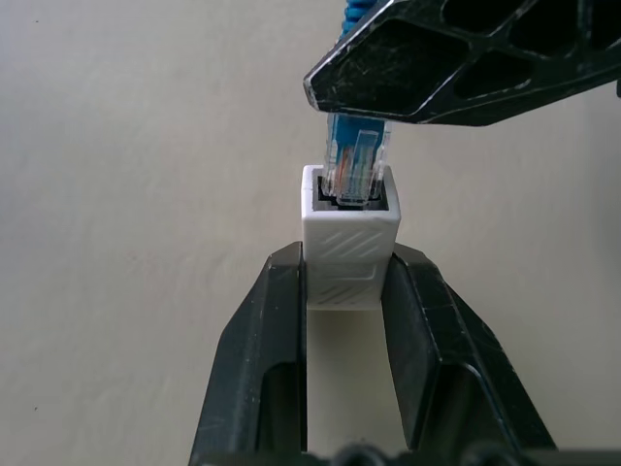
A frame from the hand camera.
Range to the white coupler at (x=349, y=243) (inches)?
3.2 in.
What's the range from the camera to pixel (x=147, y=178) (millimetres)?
114 mm.
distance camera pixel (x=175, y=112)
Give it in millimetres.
124 mm.
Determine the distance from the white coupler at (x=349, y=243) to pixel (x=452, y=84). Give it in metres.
0.037 m.
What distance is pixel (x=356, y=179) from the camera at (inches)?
3.1 in.
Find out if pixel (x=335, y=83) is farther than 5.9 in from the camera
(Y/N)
N.
